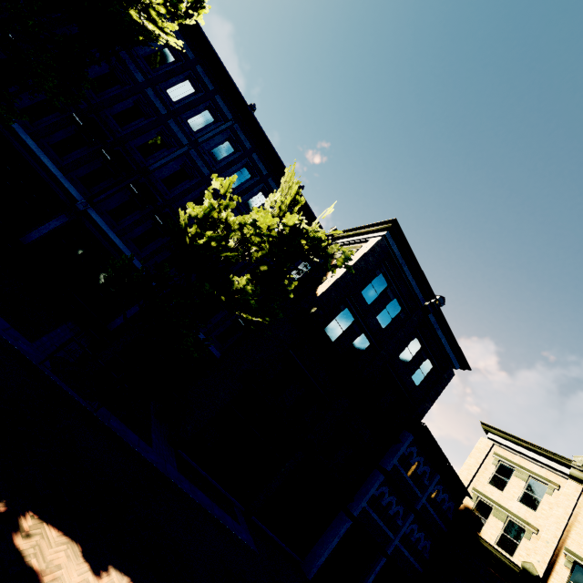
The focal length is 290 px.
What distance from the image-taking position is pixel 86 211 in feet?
43.3

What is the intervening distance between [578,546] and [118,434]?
23673 millimetres

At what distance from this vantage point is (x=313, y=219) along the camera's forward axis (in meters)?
18.2

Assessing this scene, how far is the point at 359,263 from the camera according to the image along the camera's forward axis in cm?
1526

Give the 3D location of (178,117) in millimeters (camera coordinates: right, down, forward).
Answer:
(-5837, -9004, 15125)

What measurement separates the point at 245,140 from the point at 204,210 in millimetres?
9583

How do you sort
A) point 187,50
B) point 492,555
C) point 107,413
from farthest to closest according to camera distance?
point 492,555 → point 187,50 → point 107,413

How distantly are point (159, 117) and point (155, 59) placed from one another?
2888mm

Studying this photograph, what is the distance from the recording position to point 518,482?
19109 millimetres

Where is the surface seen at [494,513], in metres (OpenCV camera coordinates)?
(12.87, 14.09, 18.52)

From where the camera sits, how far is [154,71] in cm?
1449

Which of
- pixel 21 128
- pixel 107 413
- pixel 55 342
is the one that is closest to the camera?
pixel 107 413

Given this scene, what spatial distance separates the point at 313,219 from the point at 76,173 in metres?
12.3

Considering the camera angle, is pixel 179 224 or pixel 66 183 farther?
pixel 66 183

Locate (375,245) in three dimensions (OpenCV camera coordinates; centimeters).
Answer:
(454, -248, 1570)

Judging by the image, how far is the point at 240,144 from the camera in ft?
54.0

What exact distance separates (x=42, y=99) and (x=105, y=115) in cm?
231

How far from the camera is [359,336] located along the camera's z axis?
15.7 m

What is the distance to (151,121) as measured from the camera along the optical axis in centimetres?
1440

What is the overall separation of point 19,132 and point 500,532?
3255cm

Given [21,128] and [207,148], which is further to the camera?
[207,148]

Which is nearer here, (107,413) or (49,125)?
(107,413)

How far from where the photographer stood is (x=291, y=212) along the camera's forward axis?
10.9 m
